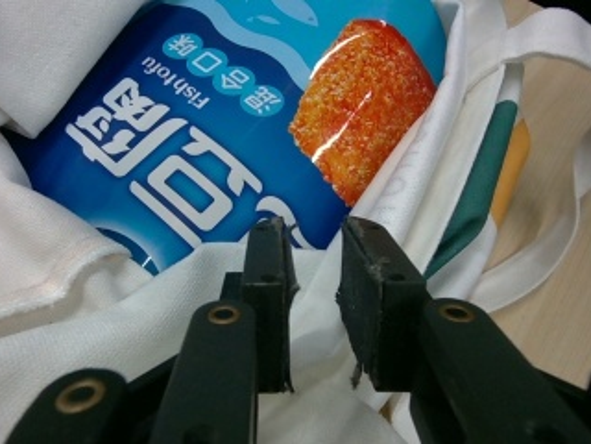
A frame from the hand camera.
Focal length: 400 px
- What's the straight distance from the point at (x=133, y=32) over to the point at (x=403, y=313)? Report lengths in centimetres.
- roughly 17.2 centimetres
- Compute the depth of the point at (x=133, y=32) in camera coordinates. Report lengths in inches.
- roughly 6.9 inches
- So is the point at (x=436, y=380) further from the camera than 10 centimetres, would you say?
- no
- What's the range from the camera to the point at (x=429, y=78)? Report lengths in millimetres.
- roughly 187 millimetres
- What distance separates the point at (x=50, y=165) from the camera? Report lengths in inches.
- roughly 5.9 inches
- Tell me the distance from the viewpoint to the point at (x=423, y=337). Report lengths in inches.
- roughly 2.7 inches
